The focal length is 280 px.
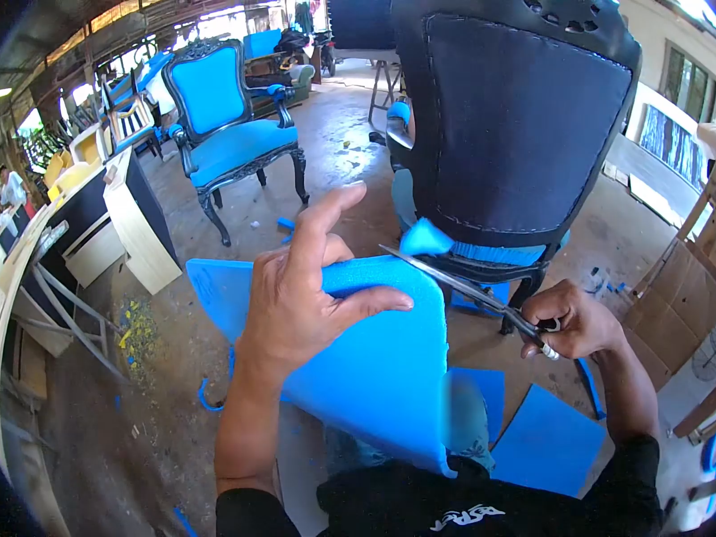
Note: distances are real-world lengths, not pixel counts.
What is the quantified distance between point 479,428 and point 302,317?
0.627 meters

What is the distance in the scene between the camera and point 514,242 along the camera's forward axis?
1.893 feet

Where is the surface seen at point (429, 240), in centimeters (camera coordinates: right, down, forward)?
(5.4, -2.1, 20.3)

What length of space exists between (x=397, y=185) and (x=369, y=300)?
67.3cm

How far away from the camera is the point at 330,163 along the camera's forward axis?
197.2cm

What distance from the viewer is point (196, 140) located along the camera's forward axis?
1240mm

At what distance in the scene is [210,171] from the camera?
1124 millimetres

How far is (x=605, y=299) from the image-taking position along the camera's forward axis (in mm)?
911

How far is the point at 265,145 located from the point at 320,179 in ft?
1.949

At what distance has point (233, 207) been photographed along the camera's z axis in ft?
5.460

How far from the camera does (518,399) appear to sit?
750 millimetres

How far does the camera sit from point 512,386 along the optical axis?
0.789 metres

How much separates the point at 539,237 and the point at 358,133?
215.1 centimetres

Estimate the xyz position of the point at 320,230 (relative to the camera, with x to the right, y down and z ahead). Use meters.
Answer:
(-0.021, -0.021, 0.153)

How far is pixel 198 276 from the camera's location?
0.368 meters

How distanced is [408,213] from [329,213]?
1.967 feet

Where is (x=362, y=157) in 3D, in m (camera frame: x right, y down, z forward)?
(0.028, -0.840, 1.977)
